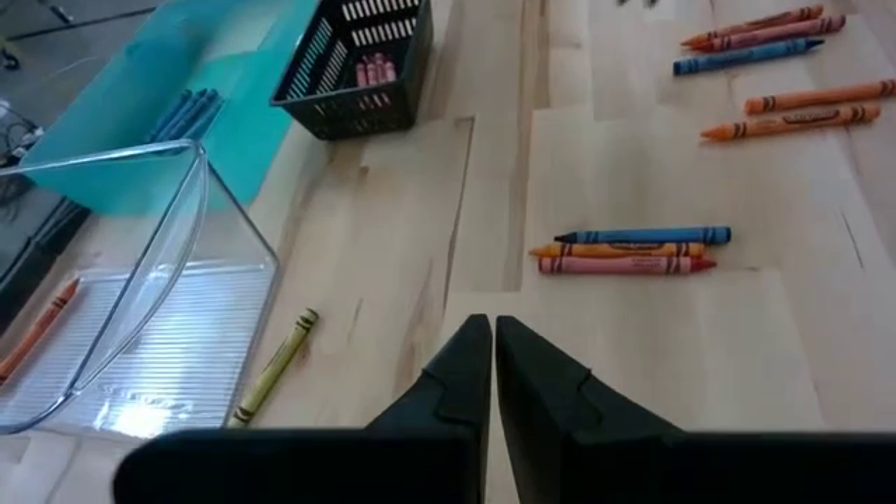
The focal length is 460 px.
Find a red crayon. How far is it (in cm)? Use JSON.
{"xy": [552, 265], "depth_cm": 25.7}
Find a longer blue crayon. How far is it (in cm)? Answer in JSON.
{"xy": [788, 48], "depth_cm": 30.2}
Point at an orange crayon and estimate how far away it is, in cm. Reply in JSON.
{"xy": [842, 116], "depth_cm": 26.1}
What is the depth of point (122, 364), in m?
0.304
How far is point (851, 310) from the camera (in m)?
0.208
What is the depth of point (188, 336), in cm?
30.3
